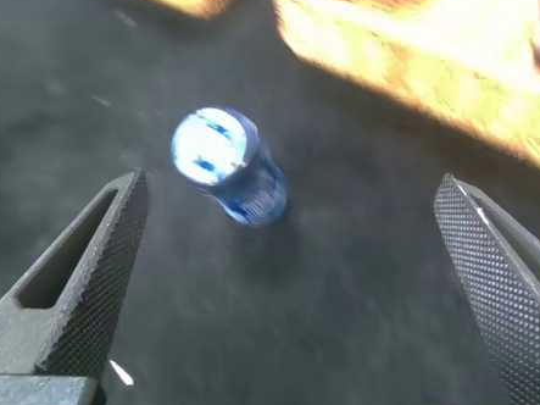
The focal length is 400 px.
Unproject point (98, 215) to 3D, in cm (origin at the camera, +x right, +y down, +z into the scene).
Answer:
(-4.5, 0.3, 10.3)

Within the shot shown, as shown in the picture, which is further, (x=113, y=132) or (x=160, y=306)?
(x=113, y=132)

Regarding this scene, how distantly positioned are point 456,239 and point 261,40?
26.9 cm

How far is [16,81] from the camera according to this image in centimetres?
40.1

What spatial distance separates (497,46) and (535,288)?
250mm

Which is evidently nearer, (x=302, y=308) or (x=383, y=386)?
(x=383, y=386)

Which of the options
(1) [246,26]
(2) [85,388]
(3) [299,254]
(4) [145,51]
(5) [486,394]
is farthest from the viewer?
(4) [145,51]

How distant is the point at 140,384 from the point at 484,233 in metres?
0.254

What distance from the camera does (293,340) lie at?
255 mm

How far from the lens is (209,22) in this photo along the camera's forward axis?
35.6 cm

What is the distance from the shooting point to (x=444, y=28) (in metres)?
0.288

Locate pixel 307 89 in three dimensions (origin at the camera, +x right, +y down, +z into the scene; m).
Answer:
(0.029, -0.087, 0.308)

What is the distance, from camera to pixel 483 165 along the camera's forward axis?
0.257 meters

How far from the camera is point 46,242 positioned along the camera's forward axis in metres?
0.331

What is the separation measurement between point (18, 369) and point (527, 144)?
0.890ft

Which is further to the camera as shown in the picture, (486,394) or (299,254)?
(299,254)

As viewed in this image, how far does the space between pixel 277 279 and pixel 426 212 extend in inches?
4.21

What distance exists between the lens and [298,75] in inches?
12.36

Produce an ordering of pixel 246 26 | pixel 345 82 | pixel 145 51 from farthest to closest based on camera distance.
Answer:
pixel 145 51
pixel 246 26
pixel 345 82

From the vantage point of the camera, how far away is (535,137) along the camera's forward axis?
0.231m

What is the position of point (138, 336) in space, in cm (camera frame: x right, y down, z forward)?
(-9.6, 9.7, 28.5)

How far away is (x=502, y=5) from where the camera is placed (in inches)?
11.11

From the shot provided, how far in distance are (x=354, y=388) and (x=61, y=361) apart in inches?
8.07
